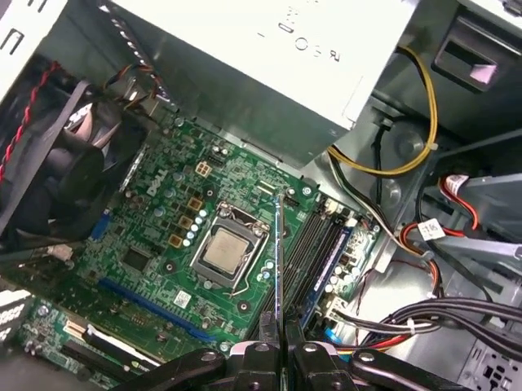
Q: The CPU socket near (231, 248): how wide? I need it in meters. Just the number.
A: 0.050
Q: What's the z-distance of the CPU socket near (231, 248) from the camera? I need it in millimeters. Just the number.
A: 285
